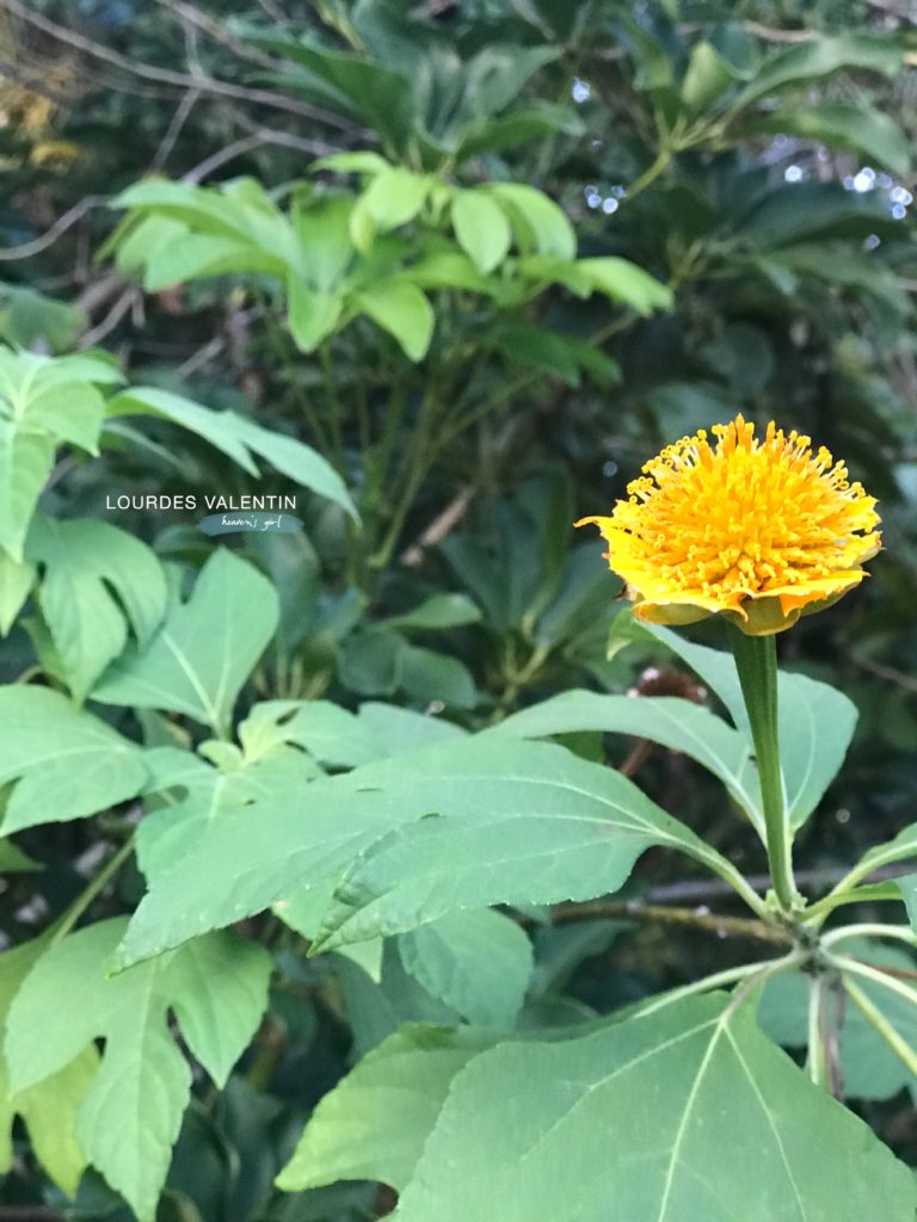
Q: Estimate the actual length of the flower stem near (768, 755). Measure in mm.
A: approx. 40mm
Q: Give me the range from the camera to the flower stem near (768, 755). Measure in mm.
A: approx. 189mm
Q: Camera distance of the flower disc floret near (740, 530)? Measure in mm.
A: approx. 182mm
